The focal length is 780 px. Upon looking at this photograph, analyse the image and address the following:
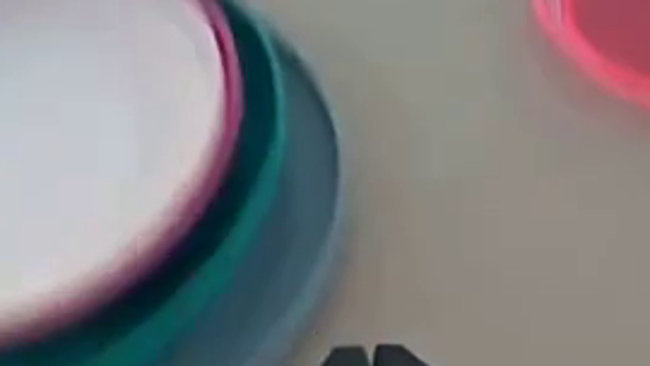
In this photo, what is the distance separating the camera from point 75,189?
0.905ft

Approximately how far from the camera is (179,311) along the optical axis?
23.4 centimetres

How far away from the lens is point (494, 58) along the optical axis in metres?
0.358

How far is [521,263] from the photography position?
28.7 centimetres

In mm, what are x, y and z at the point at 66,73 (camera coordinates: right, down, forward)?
(-103, -43, 309)

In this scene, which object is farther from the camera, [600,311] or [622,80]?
[622,80]

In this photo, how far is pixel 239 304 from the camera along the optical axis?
0.274m

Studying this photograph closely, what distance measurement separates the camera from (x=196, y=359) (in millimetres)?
262

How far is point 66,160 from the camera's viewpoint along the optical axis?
285 mm

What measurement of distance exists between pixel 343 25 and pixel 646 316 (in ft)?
0.628

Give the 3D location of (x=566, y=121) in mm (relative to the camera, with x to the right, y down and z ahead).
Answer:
(99, -24, 331)

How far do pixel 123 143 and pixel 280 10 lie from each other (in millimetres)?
136

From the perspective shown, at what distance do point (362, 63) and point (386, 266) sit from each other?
0.110 m

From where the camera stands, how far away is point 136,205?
0.259m

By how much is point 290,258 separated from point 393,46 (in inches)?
5.05

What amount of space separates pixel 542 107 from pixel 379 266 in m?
0.105

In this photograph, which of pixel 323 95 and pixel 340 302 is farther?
pixel 323 95

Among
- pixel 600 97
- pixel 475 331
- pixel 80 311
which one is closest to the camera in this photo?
pixel 80 311

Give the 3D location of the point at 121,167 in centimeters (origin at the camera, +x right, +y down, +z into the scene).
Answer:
(-7.2, -0.5, 27.6)

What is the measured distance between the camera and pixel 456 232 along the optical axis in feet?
0.977

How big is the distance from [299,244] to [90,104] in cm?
9.6

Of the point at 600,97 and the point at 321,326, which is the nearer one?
the point at 321,326

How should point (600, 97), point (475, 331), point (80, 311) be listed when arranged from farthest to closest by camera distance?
point (600, 97), point (475, 331), point (80, 311)
